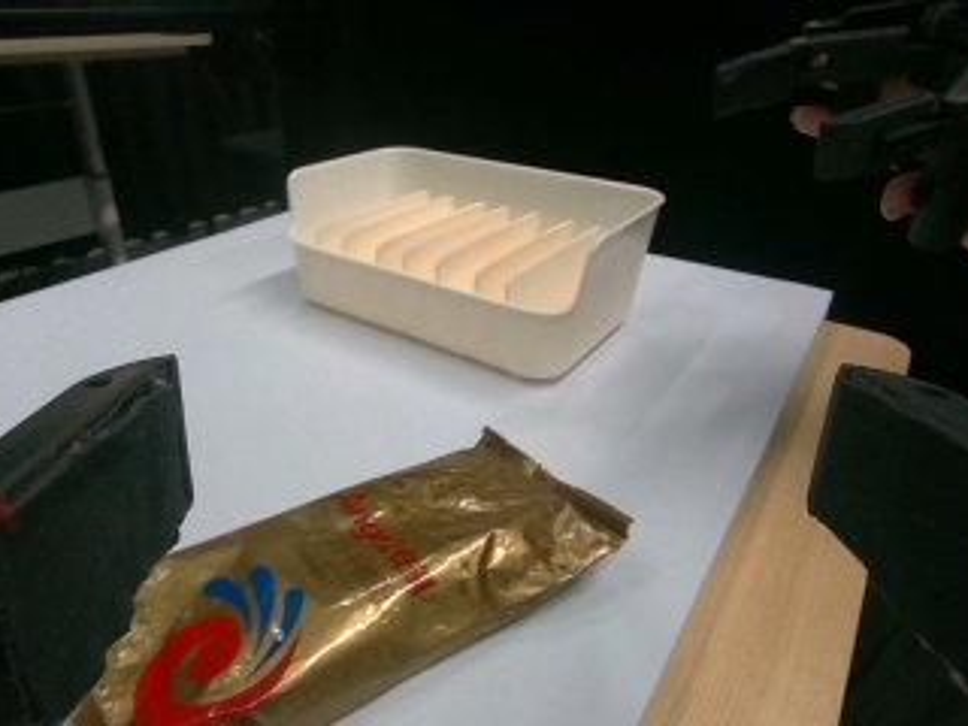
The cream tray at <476, 252> length?

End to end, the cream tray at <476, 252> spans about 0.241m.

What's the 3D distance the packet at <297, 612> to the cream tray at <476, 252>?

The straight-line distance between the packet at <297, 612> and the cream tray at <476, 252> is 0.260m.

